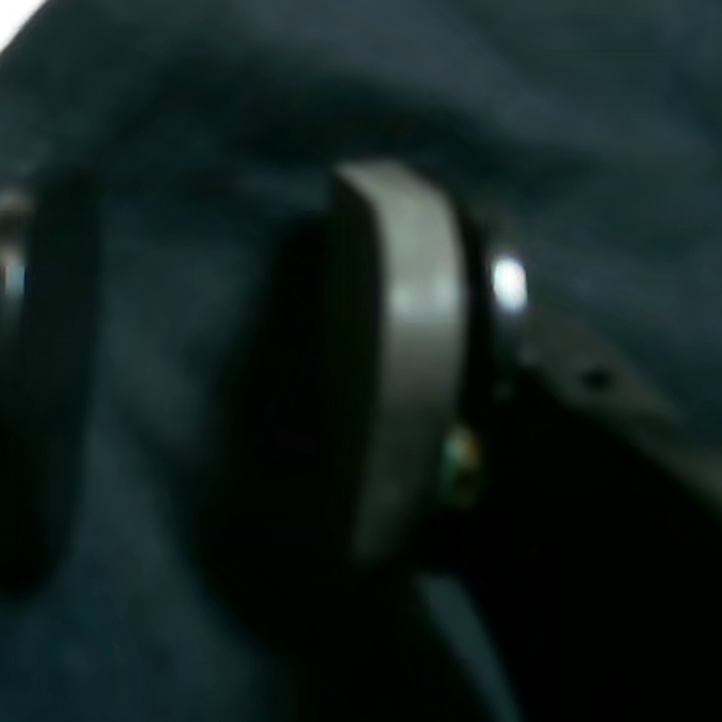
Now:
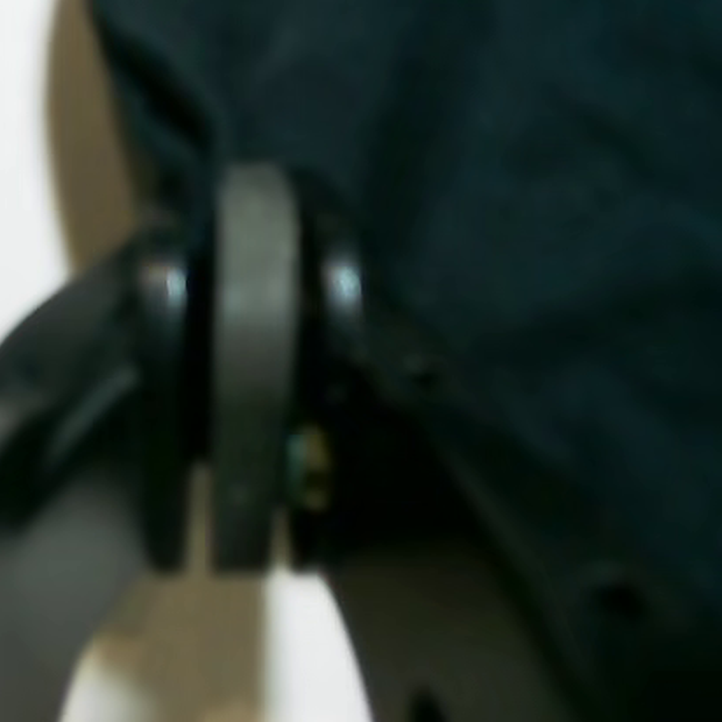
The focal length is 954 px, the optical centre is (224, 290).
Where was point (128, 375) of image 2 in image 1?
on the gripper
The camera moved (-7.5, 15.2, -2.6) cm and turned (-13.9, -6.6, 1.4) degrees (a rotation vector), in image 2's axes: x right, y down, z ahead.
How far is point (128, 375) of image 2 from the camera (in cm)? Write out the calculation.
Match in image 1: it moves with the camera, so can't triangulate
Depth by eye ≈ 9.2 cm
